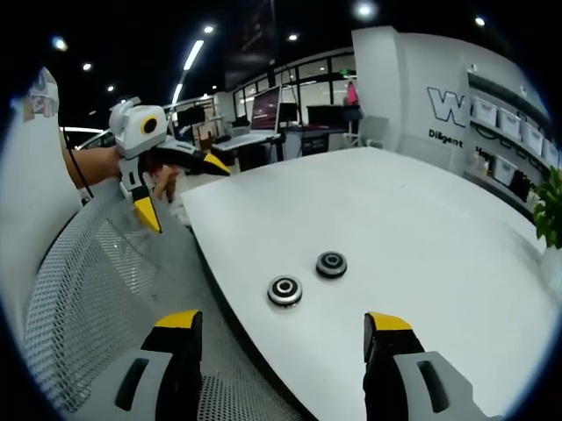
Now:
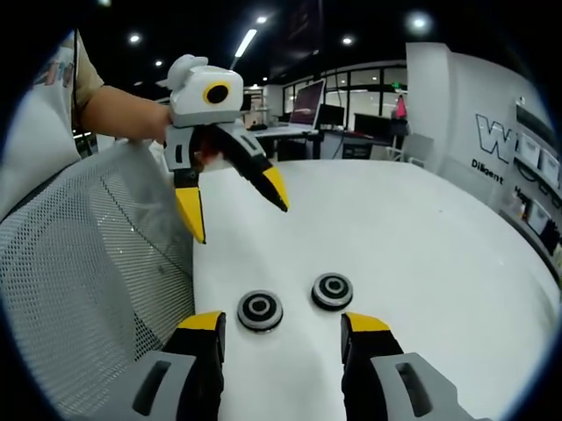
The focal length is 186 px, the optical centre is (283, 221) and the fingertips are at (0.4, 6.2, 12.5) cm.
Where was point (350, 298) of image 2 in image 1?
[346, 266]
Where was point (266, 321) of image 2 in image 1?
[292, 297]
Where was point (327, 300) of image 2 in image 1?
[329, 271]
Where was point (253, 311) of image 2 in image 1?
[281, 291]
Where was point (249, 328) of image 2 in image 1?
[279, 304]
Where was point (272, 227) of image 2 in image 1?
[257, 225]
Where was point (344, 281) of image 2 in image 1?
[338, 255]
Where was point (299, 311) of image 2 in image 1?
[311, 285]
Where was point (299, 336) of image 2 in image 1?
[315, 303]
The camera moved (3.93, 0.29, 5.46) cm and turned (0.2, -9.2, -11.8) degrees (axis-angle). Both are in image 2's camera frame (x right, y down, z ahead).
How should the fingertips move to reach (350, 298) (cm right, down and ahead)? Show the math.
Match in image 1: (346, 266)
Lens distortion: too large to triangulate
Depth ~ 17.1 cm
Right of the camera ~ 6.9 cm
Down from the camera ~ 7.9 cm
From the fingertips = (right, down, depth) - fingertips = (6.9, 7.9, 17.1) - (0.4, 6.2, 12.5) = (6.5, 1.7, 4.6) cm
If I closed now, would that point be between the fingertips? no
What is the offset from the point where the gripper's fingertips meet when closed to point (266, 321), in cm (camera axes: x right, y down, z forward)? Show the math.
Match in image 1: (292, 297)
Lens distortion: large, but it has little effect on this depth
Without the rotation = (292, 297) rotated by (-0.2, 9.2, 11.8) degrees = (306, 302)
Shift in x = 306 - 266 = 40 px
Pixels from centre = 306 - 283 = 23 px
Depth = (focal length * move right - pixels from centre * move ahead) / shift = (186 * 3.93 - 23 * 5.46) / 40 = (730.98 - 125.58) / 40 = 605.4 / 40 = 15.1 cm
Right of the camera ~ -1.6 cm
Down from the camera ~ 9.1 cm
From the fingertips = (right, down, depth) - fingertips = (-1.6, 9.1, 15.1) - (0.4, 6.2, 12.5) = (-2.0, 2.9, 2.6) cm
If I closed now, would that point be between the fingertips? no
